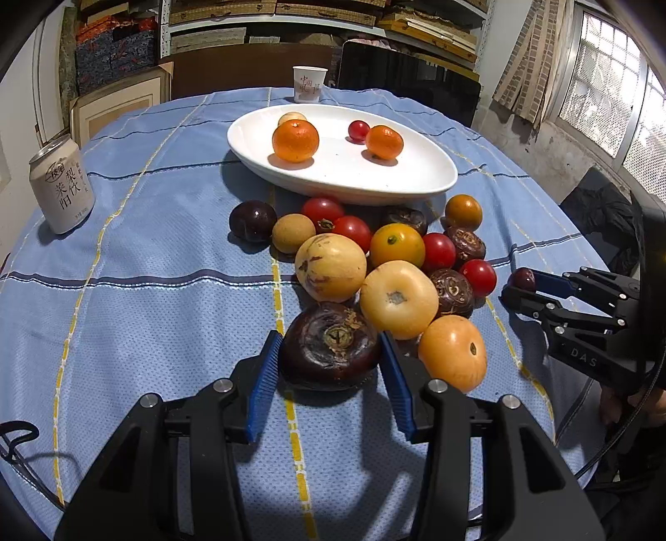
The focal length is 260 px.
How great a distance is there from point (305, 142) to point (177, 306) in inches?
7.10

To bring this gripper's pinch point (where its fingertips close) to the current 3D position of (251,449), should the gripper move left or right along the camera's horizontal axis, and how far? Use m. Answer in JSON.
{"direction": "left", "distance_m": 0.035}

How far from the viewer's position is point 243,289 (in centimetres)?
15.0

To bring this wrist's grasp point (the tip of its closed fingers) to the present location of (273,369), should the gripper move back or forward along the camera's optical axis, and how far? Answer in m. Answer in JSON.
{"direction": "back", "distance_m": 0.031}

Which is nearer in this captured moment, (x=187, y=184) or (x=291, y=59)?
(x=187, y=184)

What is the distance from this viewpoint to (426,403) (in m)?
0.069

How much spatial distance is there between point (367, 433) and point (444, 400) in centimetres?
5.8

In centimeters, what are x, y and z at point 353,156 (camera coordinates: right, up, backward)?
(2.8, 13.7, -27.6)

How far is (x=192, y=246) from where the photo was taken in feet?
0.540

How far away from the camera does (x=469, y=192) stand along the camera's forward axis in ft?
0.947

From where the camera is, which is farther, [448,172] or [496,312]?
[448,172]

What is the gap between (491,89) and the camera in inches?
44.53

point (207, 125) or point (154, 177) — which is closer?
point (154, 177)

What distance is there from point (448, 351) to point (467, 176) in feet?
1.035

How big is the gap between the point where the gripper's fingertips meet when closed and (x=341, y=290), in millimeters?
28

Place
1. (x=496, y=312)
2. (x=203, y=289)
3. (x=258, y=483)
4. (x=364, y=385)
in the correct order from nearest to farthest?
1. (x=258, y=483)
2. (x=364, y=385)
3. (x=203, y=289)
4. (x=496, y=312)

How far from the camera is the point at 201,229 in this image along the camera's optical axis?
0.581ft

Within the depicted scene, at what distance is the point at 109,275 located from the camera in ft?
0.448

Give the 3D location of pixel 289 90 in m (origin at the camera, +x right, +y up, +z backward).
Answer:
(-0.100, 0.465, -0.521)

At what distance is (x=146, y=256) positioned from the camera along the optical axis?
0.153 metres

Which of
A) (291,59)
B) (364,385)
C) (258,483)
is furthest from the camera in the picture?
(291,59)

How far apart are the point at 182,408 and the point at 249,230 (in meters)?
0.121

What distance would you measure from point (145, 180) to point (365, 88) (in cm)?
131.6

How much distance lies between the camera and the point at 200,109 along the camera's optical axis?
0.395 m

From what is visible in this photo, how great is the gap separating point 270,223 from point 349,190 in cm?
5.9

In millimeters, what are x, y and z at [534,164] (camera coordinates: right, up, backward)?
(1243, 666, -1068)

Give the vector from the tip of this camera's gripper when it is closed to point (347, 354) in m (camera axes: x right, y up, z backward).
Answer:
(0.008, 0.001, 0.026)
